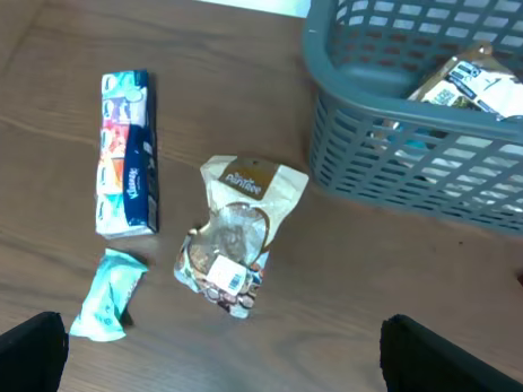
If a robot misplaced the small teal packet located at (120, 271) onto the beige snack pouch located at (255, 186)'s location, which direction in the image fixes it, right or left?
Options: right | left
left

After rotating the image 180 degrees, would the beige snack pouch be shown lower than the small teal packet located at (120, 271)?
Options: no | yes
yes

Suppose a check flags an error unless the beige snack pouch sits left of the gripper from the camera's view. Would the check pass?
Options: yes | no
no

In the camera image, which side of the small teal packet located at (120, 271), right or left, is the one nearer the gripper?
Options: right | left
right

